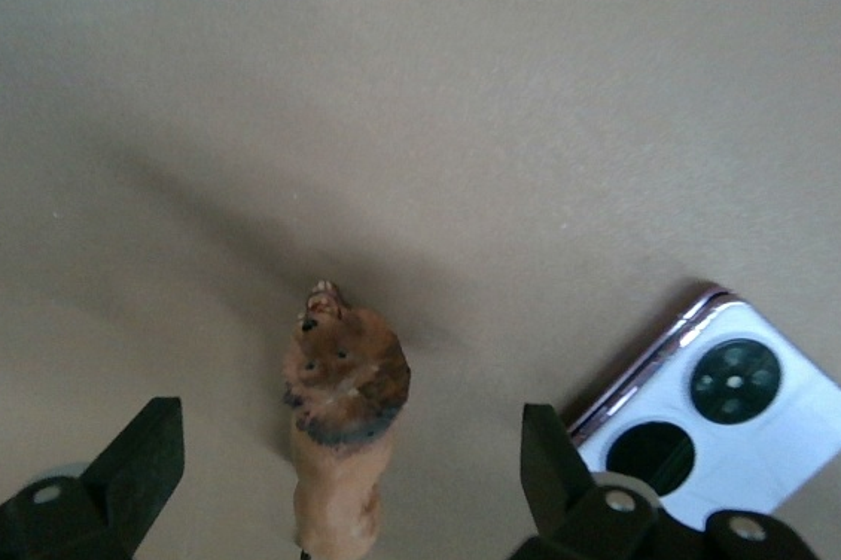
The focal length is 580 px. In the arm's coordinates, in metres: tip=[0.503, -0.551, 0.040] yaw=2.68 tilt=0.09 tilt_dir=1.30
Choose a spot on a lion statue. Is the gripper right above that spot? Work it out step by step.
Lion statue: at (343, 431)
Where the gripper would land: (353, 440)
Offset right in the image ≈ -0.001 m
Offset up in the image ≈ 0.009 m
Image right, in the arm's axes = (cos(yaw), sin(yaw)) = (cos(2.68), sin(2.68)) = (-0.895, 0.445)
Image up, in the arm's axes = (-sin(yaw), cos(yaw)) = (-0.445, -0.895)
Move = offset right · image right + offset up · image up = -0.001 · (-0.895, 0.445) + 0.009 · (-0.445, -0.895) = (-0.003, -0.008) m
Goal = tip + move = (0.503, -0.551) + (-0.003, -0.008) = (0.500, -0.559) m
Length of the move = √((-0.003)² + (-0.008)²) = 0.009 m
Lined up (within 0.02 m)? 0.009 < 0.02, so yes
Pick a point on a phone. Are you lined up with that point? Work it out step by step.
Phone: at (721, 402)
Where the gripper would land: (353, 440)
Offset right in the image ≈ 0.124 m
Offset up in the image ≈ -0.007 m (measured parallel to the ground, though from here the point appears above the landing spot)
Image right, in the arm's axes = (cos(yaw), sin(yaw)) = (cos(2.68), sin(2.68)) = (-0.895, 0.445)
Image up, in the arm's axes = (-sin(yaw), cos(yaw)) = (-0.445, -0.895)
Move = offset right · image right + offset up · image up = 0.124 · (-0.895, 0.445) + (-0.007) · (-0.445, -0.895) = (-0.108, 0.061) m
Goal = tip + move = (0.503, -0.551) + (-0.108, 0.061) = (0.395, -0.490) m
Length of the move = √((-0.108)² + 0.061²) = 0.124 m
Lined up (within 0.02 m)? 0.124 ≥ 0.02, so no
